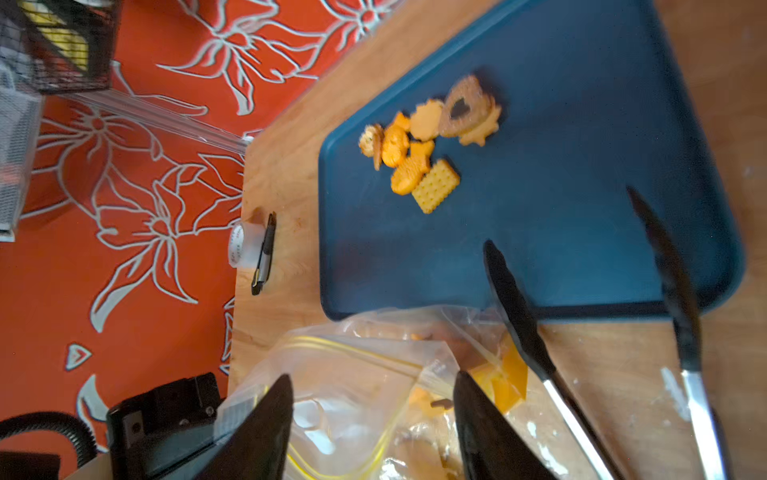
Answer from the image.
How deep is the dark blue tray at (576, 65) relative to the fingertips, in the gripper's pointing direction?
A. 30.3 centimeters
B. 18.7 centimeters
B
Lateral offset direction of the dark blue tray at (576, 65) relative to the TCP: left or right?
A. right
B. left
A
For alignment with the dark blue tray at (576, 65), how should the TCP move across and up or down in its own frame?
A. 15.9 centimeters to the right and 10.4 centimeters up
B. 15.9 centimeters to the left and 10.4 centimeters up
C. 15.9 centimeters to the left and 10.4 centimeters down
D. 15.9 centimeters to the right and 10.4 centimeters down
A
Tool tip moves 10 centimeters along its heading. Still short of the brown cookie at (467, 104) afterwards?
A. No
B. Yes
B
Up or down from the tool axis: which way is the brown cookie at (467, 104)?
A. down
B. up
B
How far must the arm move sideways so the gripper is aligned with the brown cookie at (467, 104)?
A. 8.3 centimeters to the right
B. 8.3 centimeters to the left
A
